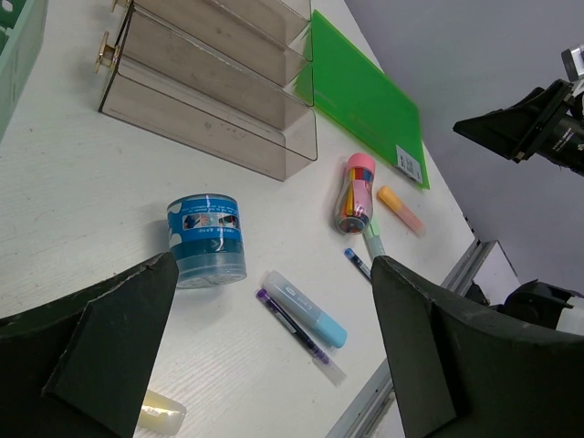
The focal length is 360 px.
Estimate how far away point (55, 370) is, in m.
0.075
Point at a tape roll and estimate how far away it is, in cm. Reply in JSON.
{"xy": [207, 239], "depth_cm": 29.4}
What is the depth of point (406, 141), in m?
0.689
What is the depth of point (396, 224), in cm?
58.3
